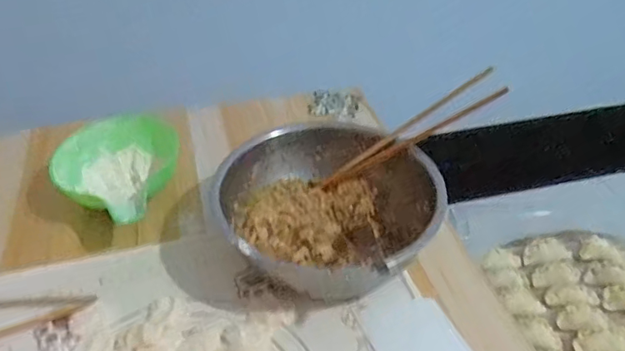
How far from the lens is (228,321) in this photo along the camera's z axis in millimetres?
495

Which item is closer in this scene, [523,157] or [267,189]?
[267,189]

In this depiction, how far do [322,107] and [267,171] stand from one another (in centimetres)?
24.0

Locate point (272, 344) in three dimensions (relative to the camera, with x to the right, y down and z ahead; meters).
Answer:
(-0.036, 0.152, 0.479)

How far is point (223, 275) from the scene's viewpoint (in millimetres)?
549

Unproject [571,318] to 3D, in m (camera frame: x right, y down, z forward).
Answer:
(0.292, 0.162, 0.606)

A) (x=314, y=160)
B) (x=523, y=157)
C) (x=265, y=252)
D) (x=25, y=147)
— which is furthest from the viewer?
(x=523, y=157)

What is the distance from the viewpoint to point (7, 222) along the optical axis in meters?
0.626

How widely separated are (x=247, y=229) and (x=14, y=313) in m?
0.236

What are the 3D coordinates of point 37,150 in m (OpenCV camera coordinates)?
(-0.377, -0.034, 0.737)

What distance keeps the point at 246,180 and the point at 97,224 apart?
0.181m

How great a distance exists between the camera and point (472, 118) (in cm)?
136.8

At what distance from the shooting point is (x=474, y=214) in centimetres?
147.7

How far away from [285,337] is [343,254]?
0.119 m

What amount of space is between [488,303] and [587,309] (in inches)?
6.53

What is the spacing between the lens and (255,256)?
466mm

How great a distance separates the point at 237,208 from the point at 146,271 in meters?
0.114

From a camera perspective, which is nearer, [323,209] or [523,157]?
[323,209]

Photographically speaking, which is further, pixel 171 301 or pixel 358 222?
pixel 358 222

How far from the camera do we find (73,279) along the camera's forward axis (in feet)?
1.793

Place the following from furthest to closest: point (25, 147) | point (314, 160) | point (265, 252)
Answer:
point (25, 147) > point (314, 160) > point (265, 252)

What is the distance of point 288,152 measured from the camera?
63.0 centimetres

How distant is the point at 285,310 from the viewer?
0.509 metres
